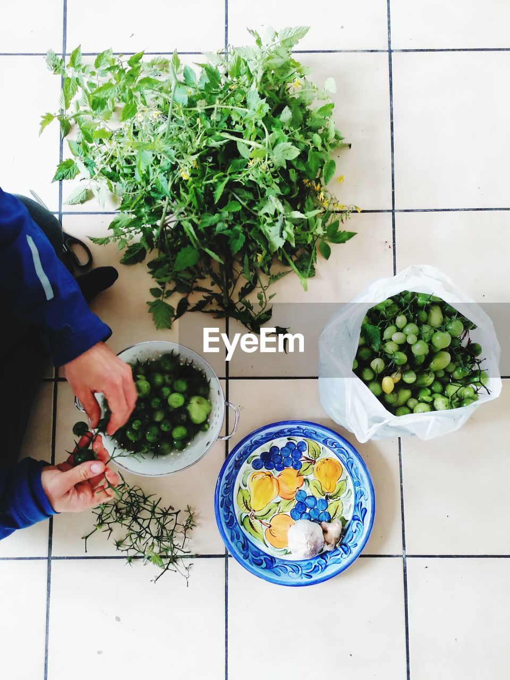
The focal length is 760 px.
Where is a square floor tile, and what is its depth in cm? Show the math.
Position in the image: (309, 408)
Endpoints: (230, 381), (400, 512)
Span in the image = √((400 - 230)² + (512 - 381)²) = 215 px
True span ≈ 41.0 cm
Distance from the camera = focal length × true span / span in the image = 760 × 41.0 / 215 = 144.9 cm
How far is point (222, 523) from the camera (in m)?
1.380
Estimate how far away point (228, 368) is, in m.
1.444
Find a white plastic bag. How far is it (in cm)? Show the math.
Position in the image: (359, 396)
Endpoints: (325, 410), (476, 304)
Span in the image = √((476 - 325)² + (410 - 304)²) = 184 px
True span ≈ 32.1 cm
Distance from the camera = focal length × true span / span in the image = 760 × 32.1 / 184 = 132.6 cm
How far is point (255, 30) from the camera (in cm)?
145.6
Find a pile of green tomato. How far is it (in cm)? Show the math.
Position in the image: (419, 356)
Endpoints: (364, 319), (478, 396)
Span in the image = √((478 - 364)² + (396 - 319)²) = 138 px
True span ≈ 24.0 cm
Distance from the camera = focal length × true span / span in the image = 760 × 24.0 / 138 = 132.2 cm
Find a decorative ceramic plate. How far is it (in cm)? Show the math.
Position in the image: (290, 496)
Endpoints: (252, 572), (331, 430)
Span in the image = √((331 - 252)² + (572 - 430)²) = 162 px
True span ≈ 30.6 cm
Distance from the camera = focal length × true span / span in the image = 760 × 30.6 / 162 = 143.6 cm
